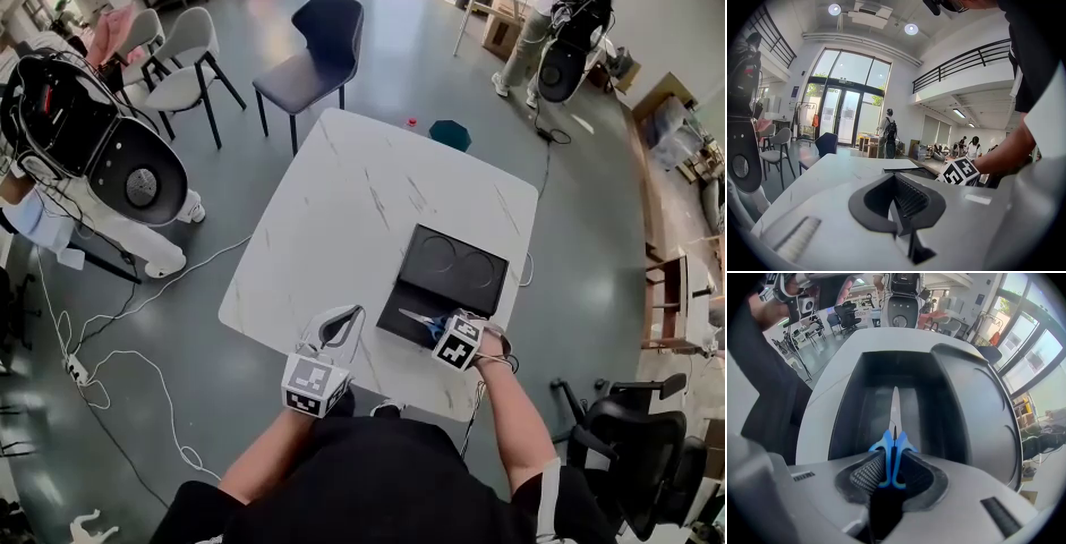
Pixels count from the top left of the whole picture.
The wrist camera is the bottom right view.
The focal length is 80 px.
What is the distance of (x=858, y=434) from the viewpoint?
130 mm

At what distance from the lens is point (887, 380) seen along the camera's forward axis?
6.67 inches

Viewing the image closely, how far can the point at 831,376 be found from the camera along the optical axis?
0.178m

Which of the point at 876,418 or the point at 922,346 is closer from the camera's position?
the point at 876,418

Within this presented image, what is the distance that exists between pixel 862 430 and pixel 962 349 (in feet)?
1.671

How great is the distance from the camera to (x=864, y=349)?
224 mm

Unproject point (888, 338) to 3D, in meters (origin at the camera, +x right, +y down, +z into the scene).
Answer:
(-0.030, -0.261, 0.256)

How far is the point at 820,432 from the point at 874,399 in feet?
0.419

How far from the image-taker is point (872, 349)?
0.223 meters

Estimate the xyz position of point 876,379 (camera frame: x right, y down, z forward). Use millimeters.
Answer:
(-43, -63, 171)

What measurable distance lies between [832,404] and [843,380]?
0.214ft

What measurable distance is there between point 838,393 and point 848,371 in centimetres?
6.7

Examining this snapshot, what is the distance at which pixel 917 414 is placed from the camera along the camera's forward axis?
0.145 metres

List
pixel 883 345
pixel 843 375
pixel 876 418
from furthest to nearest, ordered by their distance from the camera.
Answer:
pixel 883 345 → pixel 843 375 → pixel 876 418

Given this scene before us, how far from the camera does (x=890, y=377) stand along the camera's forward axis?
172 mm

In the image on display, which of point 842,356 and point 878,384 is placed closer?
point 878,384

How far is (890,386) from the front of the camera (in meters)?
0.165

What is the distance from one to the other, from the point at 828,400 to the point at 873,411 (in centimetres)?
11.1

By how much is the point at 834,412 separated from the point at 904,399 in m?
0.141

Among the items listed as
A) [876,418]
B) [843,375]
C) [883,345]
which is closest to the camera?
[876,418]

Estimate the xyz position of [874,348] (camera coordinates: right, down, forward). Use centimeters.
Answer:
(-6.7, -19.1, 22.6)

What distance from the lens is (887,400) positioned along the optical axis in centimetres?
15.3

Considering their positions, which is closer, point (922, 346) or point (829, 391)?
point (829, 391)
